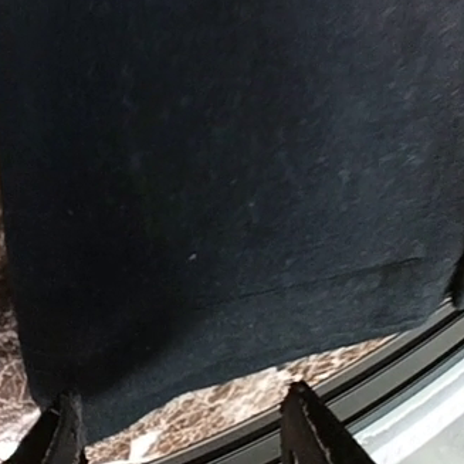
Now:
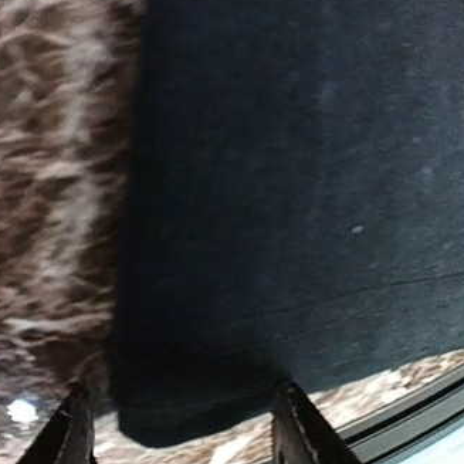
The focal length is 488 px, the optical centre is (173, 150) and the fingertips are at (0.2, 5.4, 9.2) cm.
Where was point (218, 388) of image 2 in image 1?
[109, 391]
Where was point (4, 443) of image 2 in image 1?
out of view
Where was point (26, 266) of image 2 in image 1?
out of view
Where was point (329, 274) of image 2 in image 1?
[178, 294]
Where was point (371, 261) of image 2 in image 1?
[214, 281]
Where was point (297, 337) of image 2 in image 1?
[164, 345]
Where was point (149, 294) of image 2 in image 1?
[38, 315]
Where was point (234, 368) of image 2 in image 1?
[120, 370]
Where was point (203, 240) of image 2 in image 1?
[69, 274]
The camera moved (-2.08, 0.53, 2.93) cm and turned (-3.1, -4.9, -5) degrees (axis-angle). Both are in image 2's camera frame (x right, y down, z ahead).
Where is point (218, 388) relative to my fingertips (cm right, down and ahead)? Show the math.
Same point in image 1: (109, 391)
Lens distortion: too large to triangulate
Depth ≈ 9.4 cm
Right of the camera ≈ 0.9 cm
Down from the camera ≈ 5.0 cm
From the fingertips = (right, down, depth) - fingertips = (0.9, 5.0, 9.4) - (0.2, 5.4, 9.2) = (0.7, -0.4, 0.2) cm
Would the fingertips close on that exact spot? yes
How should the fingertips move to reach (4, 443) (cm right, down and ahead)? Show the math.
Same point in image 1: out of view, so can't triangulate
Depth ≈ 9.2 cm
Right of the camera ≈ -3.8 cm
Down from the camera ≈ 6.6 cm
From the fingertips = (right, down, depth) - fingertips = (-3.8, 6.6, 9.2) - (0.2, 5.4, 9.2) = (-4.0, 1.2, 0.0) cm
Would the fingertips close on that exact spot? maybe
